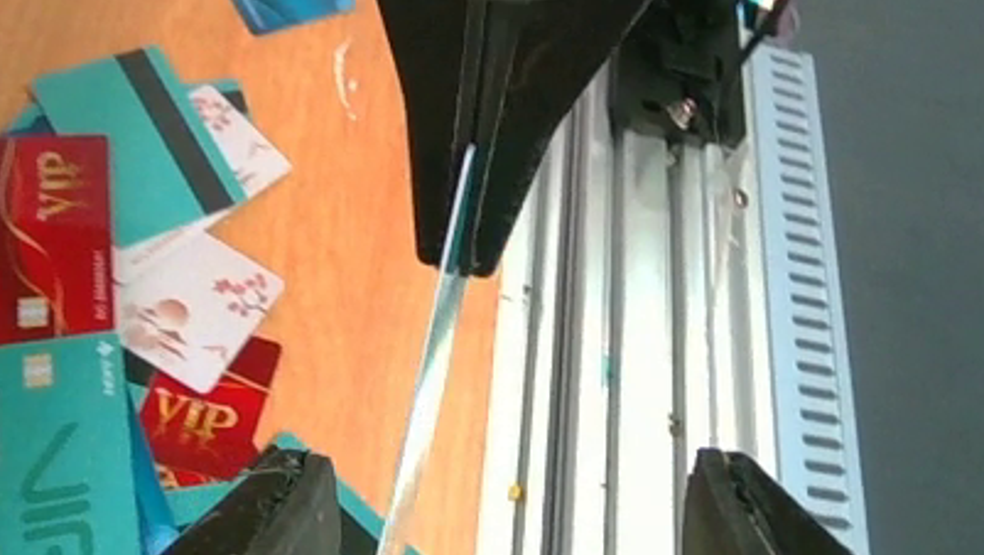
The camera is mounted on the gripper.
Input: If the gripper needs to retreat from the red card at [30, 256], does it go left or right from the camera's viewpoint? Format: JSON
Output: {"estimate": "right"}
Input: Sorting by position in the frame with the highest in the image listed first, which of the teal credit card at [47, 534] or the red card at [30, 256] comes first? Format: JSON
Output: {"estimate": "the red card"}
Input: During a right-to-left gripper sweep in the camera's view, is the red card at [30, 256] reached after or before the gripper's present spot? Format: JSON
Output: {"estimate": "after"}
